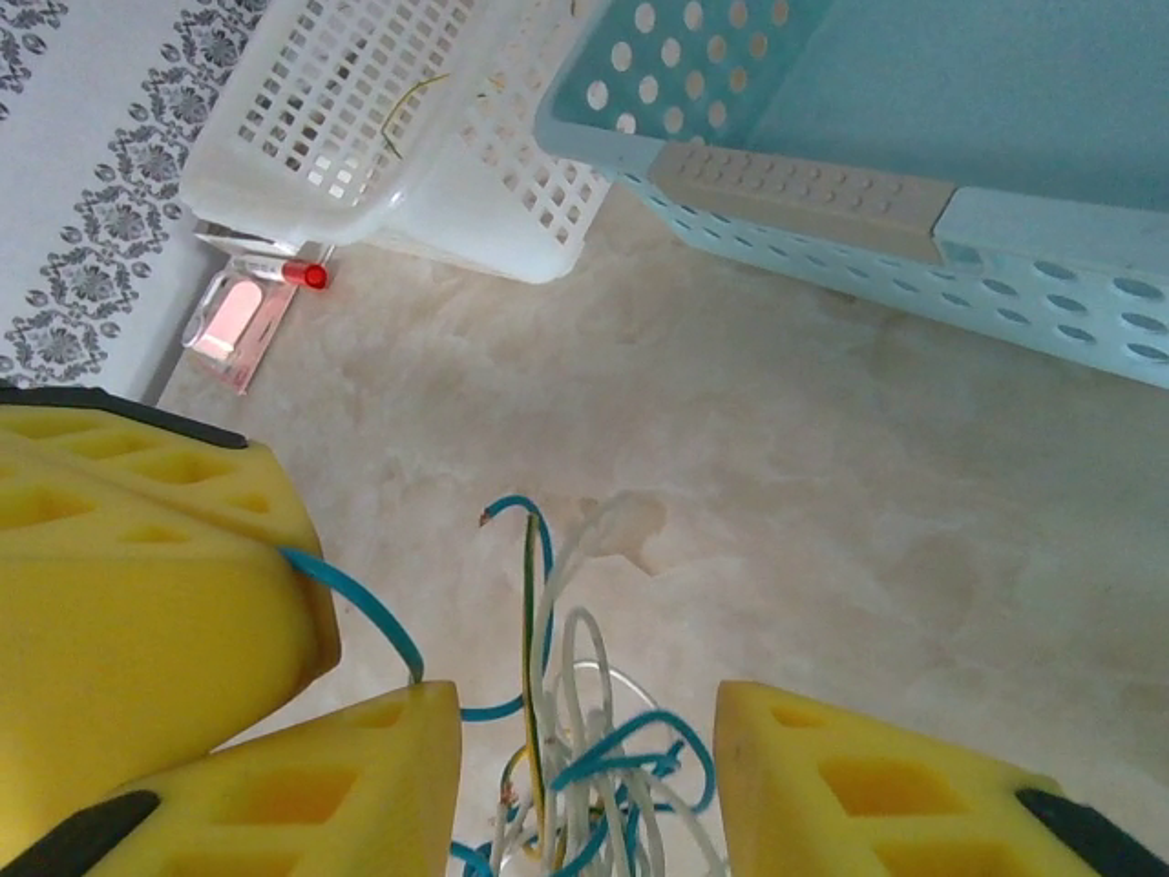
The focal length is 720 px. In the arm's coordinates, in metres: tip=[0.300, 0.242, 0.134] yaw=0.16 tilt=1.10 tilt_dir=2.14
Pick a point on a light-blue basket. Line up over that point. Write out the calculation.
Light-blue basket: at (793, 132)
Where the gripper would land: (889, 771)
Error right in the image ≈ 0.014 m (measured in the arm's xy plane; from this camera angle, the point appears left of the landing spot)
Error up in the image ≈ 0.217 m
Image right, in the arm's axes = (cos(yaw), sin(yaw)) = (cos(0.16), sin(0.16)) = (0.987, 0.159)
Image up, in the arm's axes = (-sin(yaw), cos(yaw)) = (-0.159, 0.987)
Move = error right × image right + error up × image up = 0.014 × (0.987, 0.159) + 0.217 × (-0.159, 0.987) = (-0.021, 0.216) m
Goal = tip + move = (0.300, 0.242) + (-0.021, 0.216) = (0.279, 0.458) m
Length of the move = √((-0.021)² + 0.216²) = 0.217 m
Already lined up (within 0.02 m)? 0.217 ≥ 0.02, so no
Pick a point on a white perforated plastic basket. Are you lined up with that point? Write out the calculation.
White perforated plastic basket: at (294, 163)
Where the gripper would land: (889, 771)
Error right in the image ≈ -0.248 m
Error up in the image ≈ 0.333 m
Image right, in the arm's axes = (cos(yaw), sin(yaw)) = (cos(0.16), sin(0.16)) = (0.987, 0.159)
Image up, in the arm's axes = (-sin(yaw), cos(yaw)) = (-0.159, 0.987)
Move = error right × image right + error up × image up = -0.248 × (0.987, 0.159) + 0.333 × (-0.159, 0.987) = (-0.298, 0.289) m
Goal = tip + move = (0.300, 0.242) + (-0.298, 0.289) = (0.002, 0.531) m
Length of the move = √((-0.298)² + 0.289²) = 0.415 m
Lined up (within 0.02 m)? 0.415 ≥ 0.02, so no
